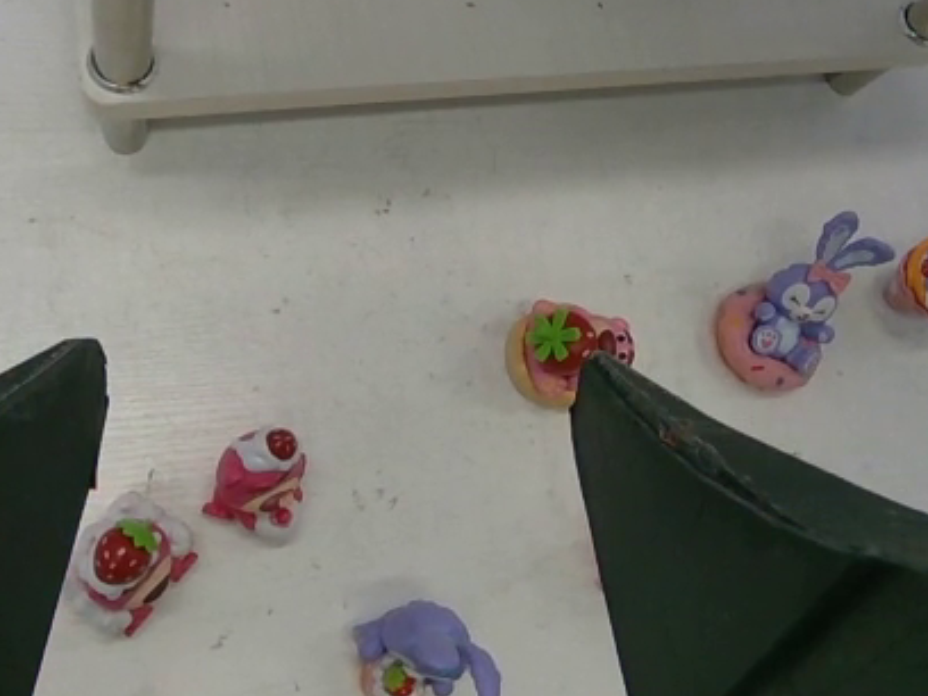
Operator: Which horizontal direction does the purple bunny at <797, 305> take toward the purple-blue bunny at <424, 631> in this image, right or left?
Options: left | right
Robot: left
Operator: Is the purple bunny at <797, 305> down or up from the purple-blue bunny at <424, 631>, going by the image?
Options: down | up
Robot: up
